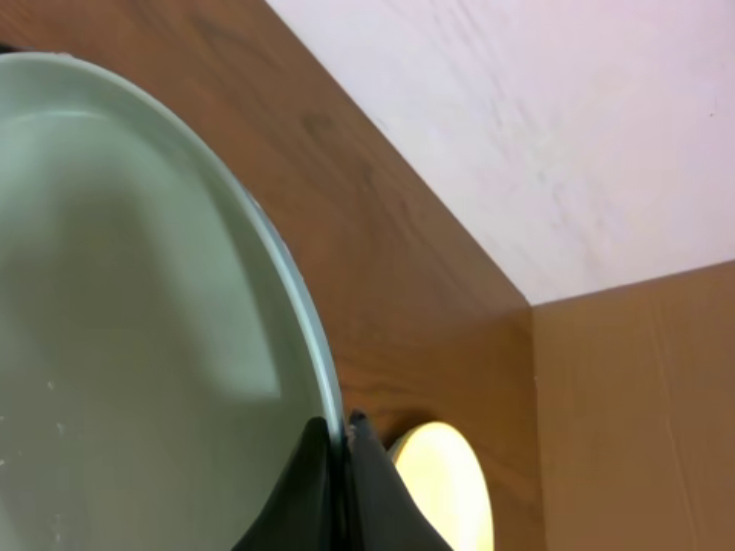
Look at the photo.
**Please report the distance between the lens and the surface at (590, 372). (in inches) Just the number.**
30.7

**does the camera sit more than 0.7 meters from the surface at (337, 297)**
nope

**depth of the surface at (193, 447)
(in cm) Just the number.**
10.5

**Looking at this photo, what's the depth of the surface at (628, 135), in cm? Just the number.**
59.4

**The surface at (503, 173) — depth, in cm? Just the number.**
65.6

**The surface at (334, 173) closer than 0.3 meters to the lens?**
nope

